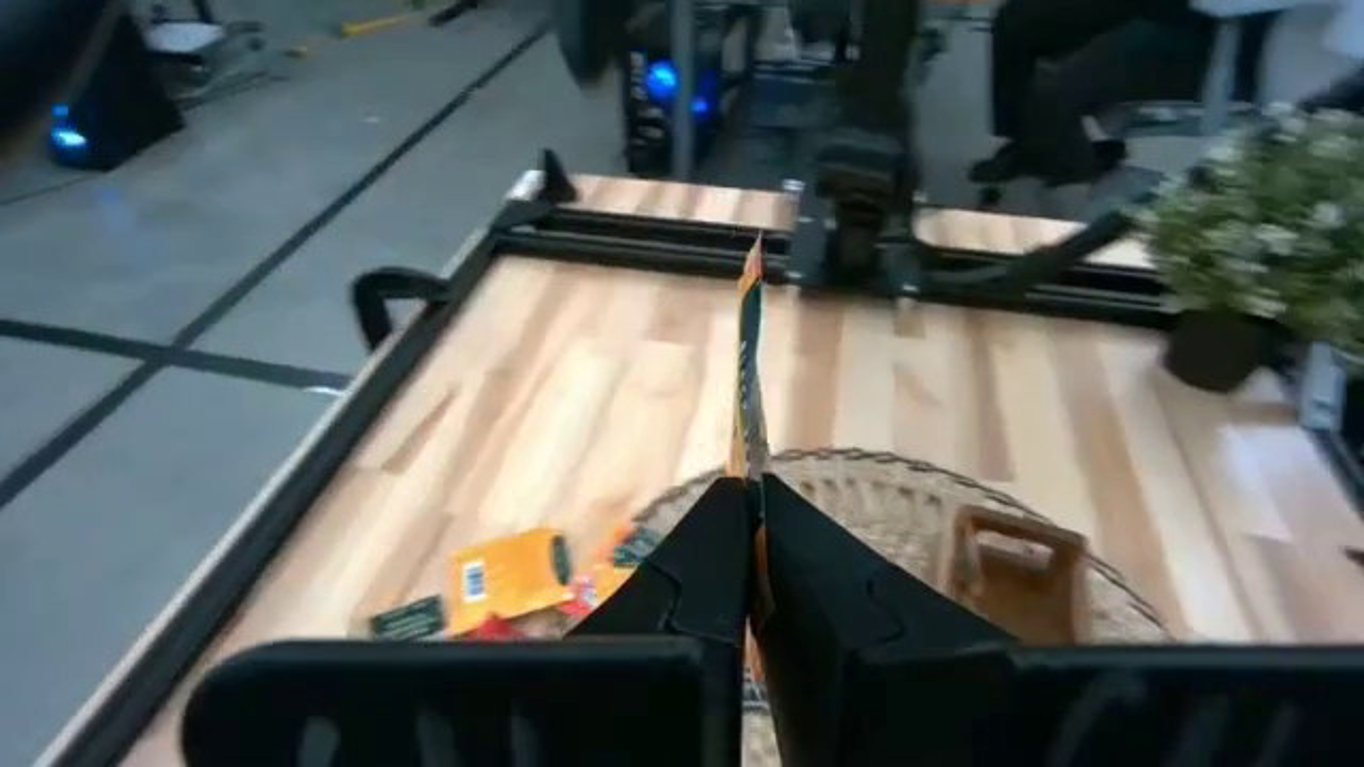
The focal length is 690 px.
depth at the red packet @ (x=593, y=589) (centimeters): 42.5
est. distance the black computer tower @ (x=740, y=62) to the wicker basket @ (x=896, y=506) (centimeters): 249.3
